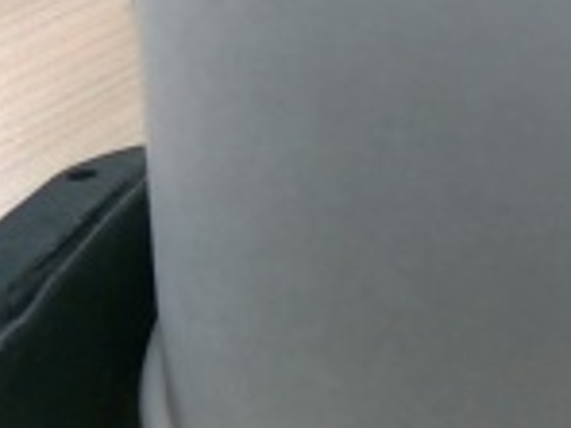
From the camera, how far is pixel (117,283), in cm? About 8.3 centimeters.
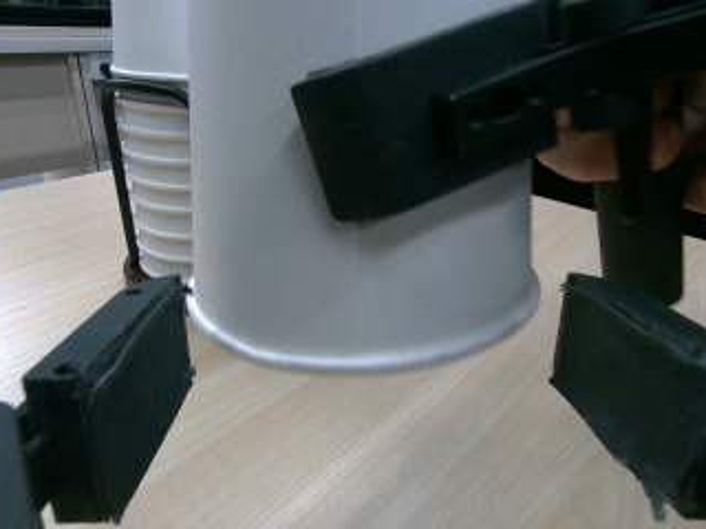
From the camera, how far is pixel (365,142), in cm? About 7.2 centimeters.
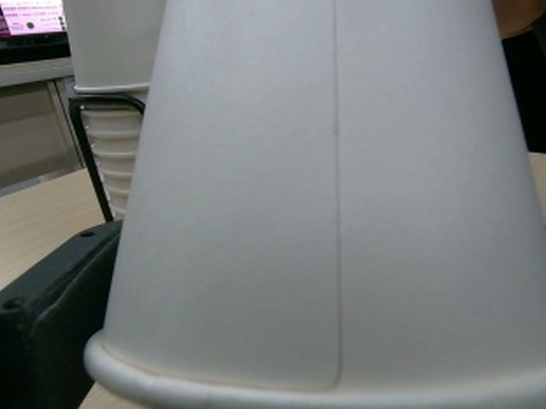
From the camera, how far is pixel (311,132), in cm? About 5.9 centimeters.
